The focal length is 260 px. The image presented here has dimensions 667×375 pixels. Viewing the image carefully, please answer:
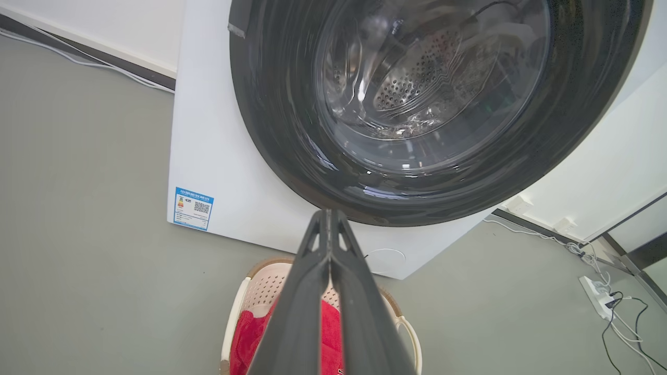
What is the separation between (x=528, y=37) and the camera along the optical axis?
30.0cm

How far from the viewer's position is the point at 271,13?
0.255 m

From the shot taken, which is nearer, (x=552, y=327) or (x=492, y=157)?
(x=492, y=157)

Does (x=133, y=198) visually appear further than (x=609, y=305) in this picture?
No

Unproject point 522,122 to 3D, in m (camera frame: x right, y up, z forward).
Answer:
(0.277, 0.086, 0.358)

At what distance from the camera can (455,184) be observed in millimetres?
420

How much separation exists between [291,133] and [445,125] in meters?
0.243

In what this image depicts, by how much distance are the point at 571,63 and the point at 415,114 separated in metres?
0.197

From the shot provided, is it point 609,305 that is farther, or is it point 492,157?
point 609,305

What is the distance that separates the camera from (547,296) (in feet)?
2.826

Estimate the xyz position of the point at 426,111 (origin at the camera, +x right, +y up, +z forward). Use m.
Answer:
(0.146, 0.107, 0.387)

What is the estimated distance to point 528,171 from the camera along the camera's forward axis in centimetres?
38.5

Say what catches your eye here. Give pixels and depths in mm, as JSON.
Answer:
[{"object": "basket", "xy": [260, 284], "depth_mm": 414}, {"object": "power strip", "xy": [596, 295], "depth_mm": 962}]

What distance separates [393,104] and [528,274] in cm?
94.2

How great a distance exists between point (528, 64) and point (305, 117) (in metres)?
0.301

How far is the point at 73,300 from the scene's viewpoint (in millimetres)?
380

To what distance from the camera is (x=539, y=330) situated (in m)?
0.729

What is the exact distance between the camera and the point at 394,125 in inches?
15.62
